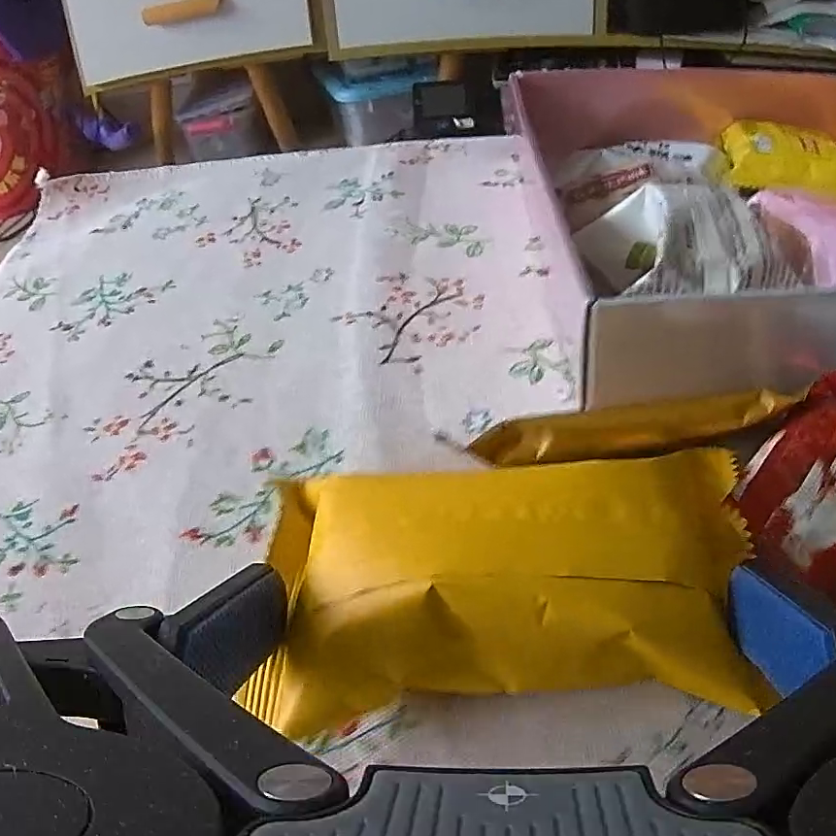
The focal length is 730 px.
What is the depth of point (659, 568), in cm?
13.3
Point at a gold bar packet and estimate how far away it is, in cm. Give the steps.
Location: (635, 426)
Opposite edges: (471, 451), (789, 410)
Span in the image = √((789 - 471)² + (451 - 410)²) = 321 px
True span ≈ 8.0 cm
Depth = focal length × true span / span in the image = 730 × 8.0 / 321 = 18.2 cm
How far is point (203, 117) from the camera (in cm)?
96.7
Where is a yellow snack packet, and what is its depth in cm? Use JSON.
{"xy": [518, 562], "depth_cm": 13.4}
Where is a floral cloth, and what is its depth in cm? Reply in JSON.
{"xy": [169, 329], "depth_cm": 25.3}
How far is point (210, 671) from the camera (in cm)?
10.0
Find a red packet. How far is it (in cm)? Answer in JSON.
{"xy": [824, 494], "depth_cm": 15.9}
